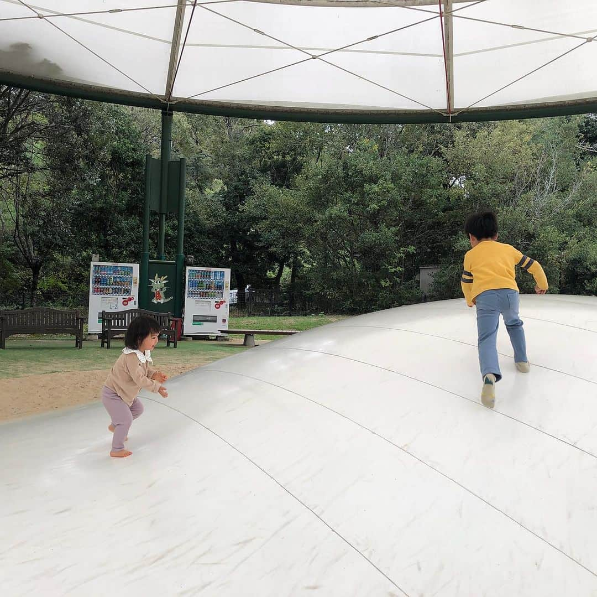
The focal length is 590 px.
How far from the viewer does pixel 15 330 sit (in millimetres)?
13500

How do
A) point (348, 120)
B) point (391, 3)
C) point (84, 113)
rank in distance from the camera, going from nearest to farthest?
point (391, 3)
point (348, 120)
point (84, 113)

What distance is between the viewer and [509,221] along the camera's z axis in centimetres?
2328

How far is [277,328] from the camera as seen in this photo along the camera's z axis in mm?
23500

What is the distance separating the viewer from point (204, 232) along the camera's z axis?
30812 millimetres

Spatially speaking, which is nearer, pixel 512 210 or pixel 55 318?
pixel 55 318

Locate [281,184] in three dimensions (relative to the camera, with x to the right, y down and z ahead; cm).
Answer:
(-91, -617, 3222)

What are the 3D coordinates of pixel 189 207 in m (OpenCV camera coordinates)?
(-5.50, -4.59, 30.08)

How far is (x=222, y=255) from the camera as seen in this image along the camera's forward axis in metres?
31.8

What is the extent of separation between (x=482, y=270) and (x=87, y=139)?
1982cm

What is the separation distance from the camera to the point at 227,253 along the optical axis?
3194 cm

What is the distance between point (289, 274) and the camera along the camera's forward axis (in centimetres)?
4019

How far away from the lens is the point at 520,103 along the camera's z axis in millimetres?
14453

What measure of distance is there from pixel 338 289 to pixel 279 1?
1519cm

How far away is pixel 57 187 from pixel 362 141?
13.0 m

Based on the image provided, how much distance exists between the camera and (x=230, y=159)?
32094mm

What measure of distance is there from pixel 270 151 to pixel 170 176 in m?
16.0

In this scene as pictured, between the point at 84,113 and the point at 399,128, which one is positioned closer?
the point at 84,113

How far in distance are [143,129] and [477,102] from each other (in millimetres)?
22343

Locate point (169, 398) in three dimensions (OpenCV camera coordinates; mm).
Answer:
(-1075, 829, 4949)

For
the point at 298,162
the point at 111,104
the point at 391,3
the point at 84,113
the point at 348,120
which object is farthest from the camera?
the point at 298,162

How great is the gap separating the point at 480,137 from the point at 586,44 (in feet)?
43.1
